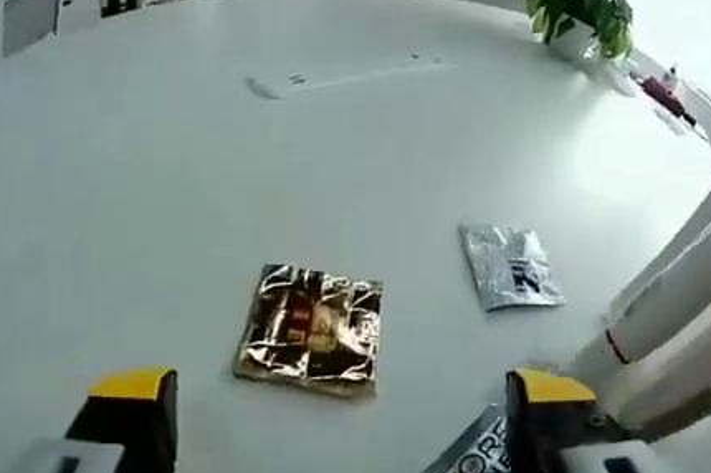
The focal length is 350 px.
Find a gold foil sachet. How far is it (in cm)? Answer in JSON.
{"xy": [311, 329], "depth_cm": 15.4}
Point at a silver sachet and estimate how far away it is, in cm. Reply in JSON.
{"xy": [510, 268], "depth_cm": 19.4}
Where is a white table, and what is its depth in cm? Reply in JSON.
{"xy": [108, 202], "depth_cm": 19.4}
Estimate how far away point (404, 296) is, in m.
0.177
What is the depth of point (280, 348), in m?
0.146
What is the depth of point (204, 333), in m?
0.148
